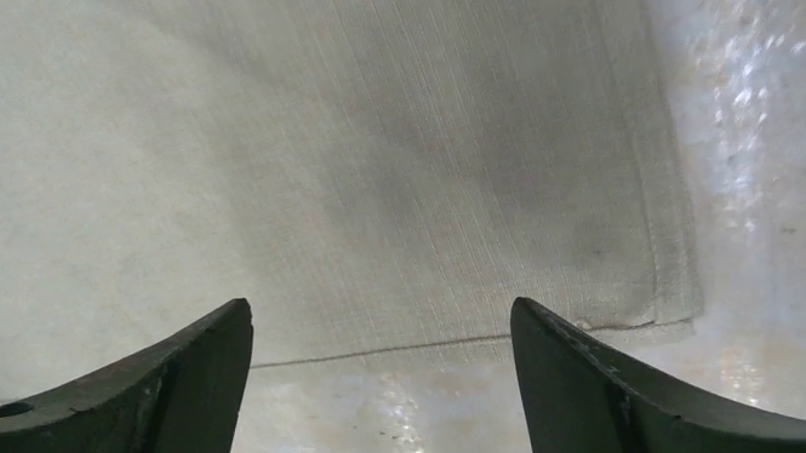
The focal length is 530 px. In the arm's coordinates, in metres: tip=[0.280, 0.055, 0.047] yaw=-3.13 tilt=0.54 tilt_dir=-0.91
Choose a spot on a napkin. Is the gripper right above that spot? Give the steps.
Napkin: pixel (306, 147)
Where the gripper would land: (418, 254)
Error right in the image ≈ -0.040 m
Error up in the image ≈ 0.034 m
Image right, in the arm's axes = (cos(yaw), sin(yaw)) = (cos(-3.13), sin(-3.13)) = (-1.000, -0.012)
Image up, in the arm's axes = (-sin(yaw), cos(yaw)) = (0.012, -1.000)
Move = error right · image right + error up · image up = -0.040 · (-1.000, -0.012) + 0.034 · (0.012, -1.000) = (0.040, -0.034) m
Target = tip + move = (0.280, 0.055) + (0.040, -0.034) = (0.320, 0.021) m
Length of the move = √(0.040² + (-0.034)²) = 0.052 m
Lined up (within 0.02 m)? 0.052 ≥ 0.02, so no
